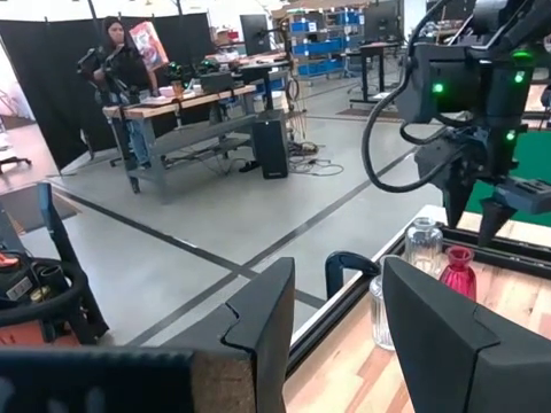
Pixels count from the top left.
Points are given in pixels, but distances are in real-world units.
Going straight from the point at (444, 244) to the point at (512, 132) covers 36.5 cm.
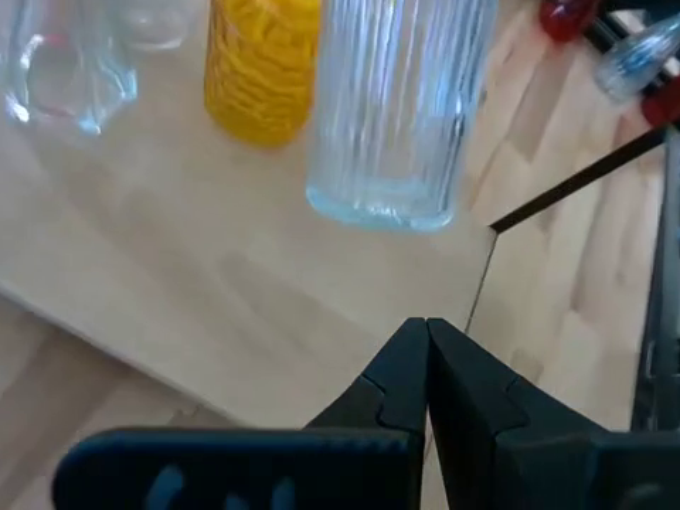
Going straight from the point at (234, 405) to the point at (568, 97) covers 52.1 cm.
